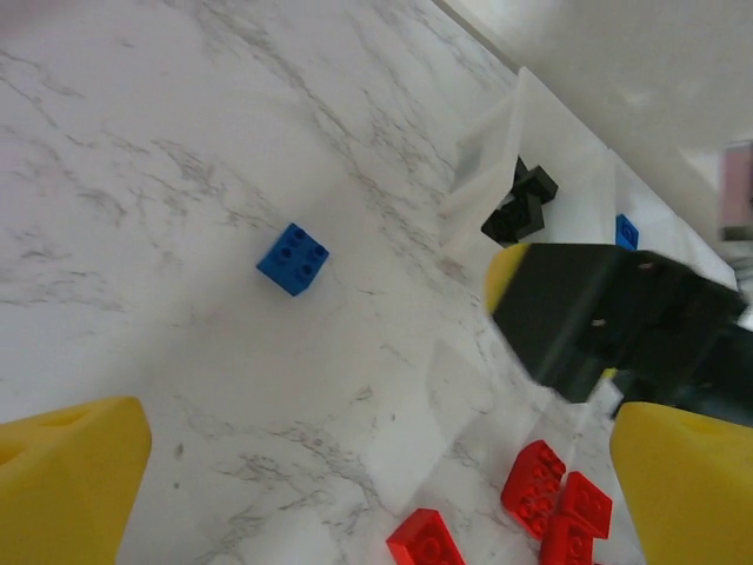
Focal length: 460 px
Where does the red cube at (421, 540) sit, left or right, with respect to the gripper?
right
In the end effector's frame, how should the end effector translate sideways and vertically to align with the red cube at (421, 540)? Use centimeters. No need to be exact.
right: 2; down: 19
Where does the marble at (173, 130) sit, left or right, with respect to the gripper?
left
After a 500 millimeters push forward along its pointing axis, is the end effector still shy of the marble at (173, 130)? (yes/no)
no
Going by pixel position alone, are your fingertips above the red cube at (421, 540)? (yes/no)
yes
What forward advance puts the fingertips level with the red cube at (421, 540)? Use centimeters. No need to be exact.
9
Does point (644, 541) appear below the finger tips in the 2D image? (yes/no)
yes
